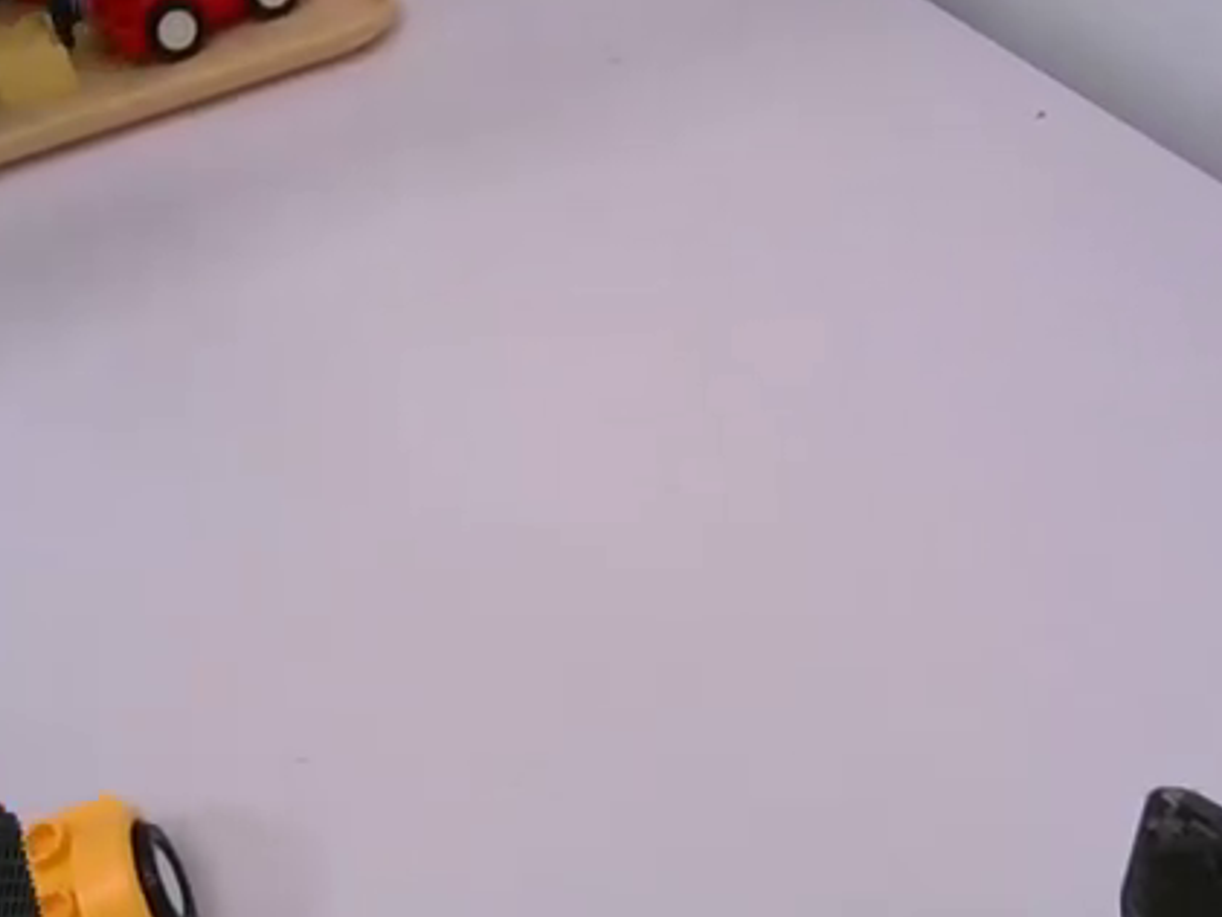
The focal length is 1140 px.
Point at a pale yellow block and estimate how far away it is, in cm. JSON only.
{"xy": [24, 59], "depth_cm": 47.6}
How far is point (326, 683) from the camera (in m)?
0.285
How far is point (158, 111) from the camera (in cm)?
47.5
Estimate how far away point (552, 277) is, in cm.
38.1
